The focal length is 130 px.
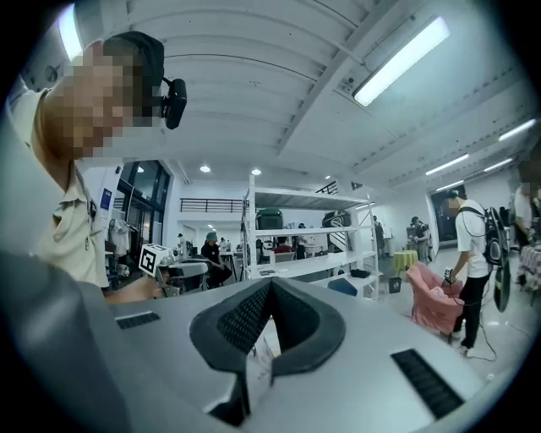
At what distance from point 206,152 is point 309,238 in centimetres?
447.2

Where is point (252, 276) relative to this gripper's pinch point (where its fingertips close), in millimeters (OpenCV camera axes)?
(-170, 494, 958)

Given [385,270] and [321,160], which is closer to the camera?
[321,160]

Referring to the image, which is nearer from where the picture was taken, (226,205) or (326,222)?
(326,222)

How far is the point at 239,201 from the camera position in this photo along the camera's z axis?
25.277 ft

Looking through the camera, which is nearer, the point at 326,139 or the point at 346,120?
the point at 346,120

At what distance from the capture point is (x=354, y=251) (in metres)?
2.124

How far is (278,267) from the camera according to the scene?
55.49 inches

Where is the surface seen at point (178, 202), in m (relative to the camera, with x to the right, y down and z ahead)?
(-5.391, -0.759, 6.383)

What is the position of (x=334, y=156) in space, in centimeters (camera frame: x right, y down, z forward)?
(130.9, -124.1, 239.6)

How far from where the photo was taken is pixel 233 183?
769.2cm

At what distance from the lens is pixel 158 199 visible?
15.678 feet

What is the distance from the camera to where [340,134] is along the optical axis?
177.6 cm

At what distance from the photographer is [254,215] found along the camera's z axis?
1194 mm

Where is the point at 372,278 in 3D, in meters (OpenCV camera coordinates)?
(1.616, 1.018, 1.623)

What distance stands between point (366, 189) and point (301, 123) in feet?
15.629

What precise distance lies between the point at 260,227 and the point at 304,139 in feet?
5.494

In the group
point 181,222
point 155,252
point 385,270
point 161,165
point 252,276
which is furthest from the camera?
point 181,222

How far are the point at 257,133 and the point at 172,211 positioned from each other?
6.480m

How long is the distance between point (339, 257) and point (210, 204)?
738.9 centimetres

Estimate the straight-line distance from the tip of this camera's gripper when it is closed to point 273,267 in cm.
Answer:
142.7

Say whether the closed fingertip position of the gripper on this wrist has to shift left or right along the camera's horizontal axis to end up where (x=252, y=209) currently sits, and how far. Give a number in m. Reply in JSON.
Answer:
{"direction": "left", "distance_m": 0.182}

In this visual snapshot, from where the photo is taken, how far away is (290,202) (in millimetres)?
1780

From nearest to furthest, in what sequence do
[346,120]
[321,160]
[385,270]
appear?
[346,120] → [321,160] → [385,270]

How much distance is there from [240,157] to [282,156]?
2.374 feet

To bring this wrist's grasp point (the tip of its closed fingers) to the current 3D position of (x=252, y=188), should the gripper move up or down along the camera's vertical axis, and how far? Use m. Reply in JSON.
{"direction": "up", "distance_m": 0.326}

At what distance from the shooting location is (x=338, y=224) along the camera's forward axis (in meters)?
1.623
